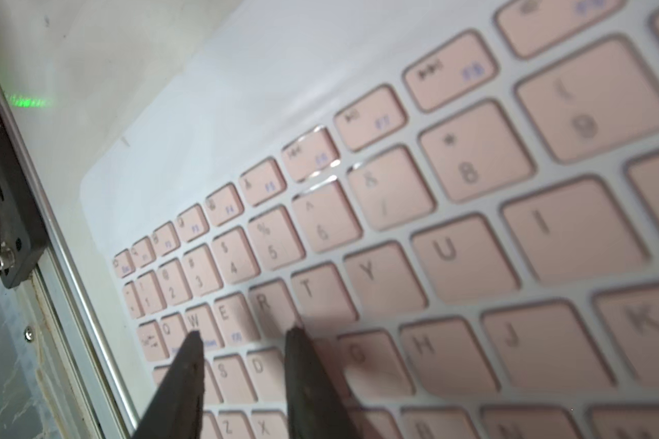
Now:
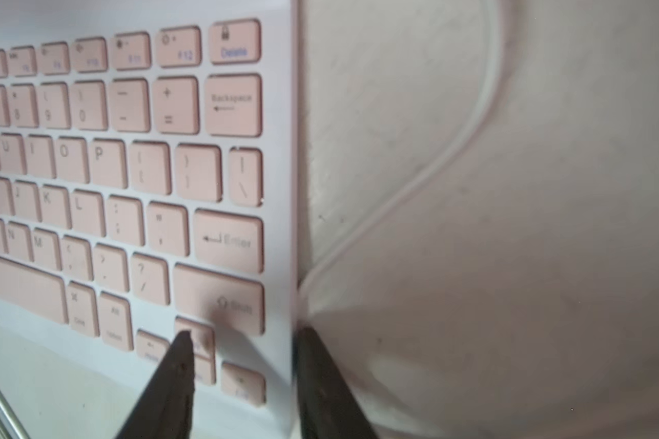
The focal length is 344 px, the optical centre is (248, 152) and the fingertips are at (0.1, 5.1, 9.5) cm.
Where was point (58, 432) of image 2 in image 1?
[141, 348]
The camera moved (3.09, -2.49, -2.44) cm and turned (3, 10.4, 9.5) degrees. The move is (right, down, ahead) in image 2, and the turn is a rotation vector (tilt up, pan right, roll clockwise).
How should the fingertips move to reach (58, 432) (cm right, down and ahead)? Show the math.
Match in image 1: (141, 348)
Lens distortion: small
With the camera's turn undone = (141, 348) rotated by (-3, -10.4, -9.5) degrees = (103, 410)
Disparity in x = 103 - 58 = 45 px
Pixels from centre = 103 - 248 = -145 px
Depth = (focal length * move right - pixels from centre * move ahead) / disparity = (344 * 3.09 - (-145) * (-2.44)) / 45 = (1062.96 - 353.8) / 45 = 709.16 / 45 = 15.8 cm
Right of the camera ≈ -8.8 cm
Down from the camera ≈ 12.0 cm
Offset = (right, down, depth) - fingertips = (-8.8, 12.0, 15.8) - (0.1, 5.1, 9.5) = (-8.9, 6.9, 6.3) cm
If I closed now, would that point be between the fingertips? no
